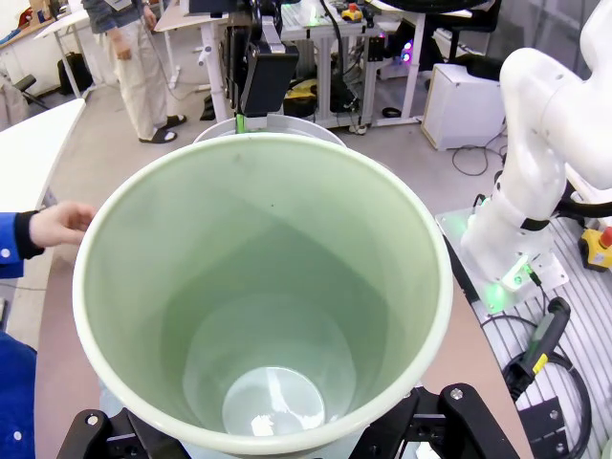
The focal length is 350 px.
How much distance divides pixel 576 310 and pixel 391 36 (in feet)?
7.290

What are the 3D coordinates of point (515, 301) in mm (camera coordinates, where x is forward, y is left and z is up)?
(554, -406, -120)

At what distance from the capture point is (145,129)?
201.2 centimetres

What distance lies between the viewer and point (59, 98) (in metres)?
2.775

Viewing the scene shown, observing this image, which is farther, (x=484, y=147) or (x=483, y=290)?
(x=484, y=147)

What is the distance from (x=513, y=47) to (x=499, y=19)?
0.324 meters

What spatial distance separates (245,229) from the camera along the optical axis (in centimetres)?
13.4

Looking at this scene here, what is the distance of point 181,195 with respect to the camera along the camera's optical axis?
11.3cm

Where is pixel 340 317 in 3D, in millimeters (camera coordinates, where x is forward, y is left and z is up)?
(146, -18, -35)

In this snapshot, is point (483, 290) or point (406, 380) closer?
point (406, 380)

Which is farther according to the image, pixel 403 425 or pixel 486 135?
pixel 486 135

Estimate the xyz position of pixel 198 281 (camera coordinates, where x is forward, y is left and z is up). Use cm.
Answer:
(13.7, 4.1, -1.8)

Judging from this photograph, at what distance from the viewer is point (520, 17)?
2309 millimetres

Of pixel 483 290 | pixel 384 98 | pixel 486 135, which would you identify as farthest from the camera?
pixel 384 98

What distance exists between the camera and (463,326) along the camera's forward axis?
1.291 ft

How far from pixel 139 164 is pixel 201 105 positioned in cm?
73.0

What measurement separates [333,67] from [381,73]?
0.739 meters

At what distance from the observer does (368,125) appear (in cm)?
215.2

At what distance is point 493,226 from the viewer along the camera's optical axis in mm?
528

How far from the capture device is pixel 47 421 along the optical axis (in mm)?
315

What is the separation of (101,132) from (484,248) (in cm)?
273.0

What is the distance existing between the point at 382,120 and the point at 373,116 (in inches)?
4.70

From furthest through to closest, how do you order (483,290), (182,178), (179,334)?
(483,290), (179,334), (182,178)
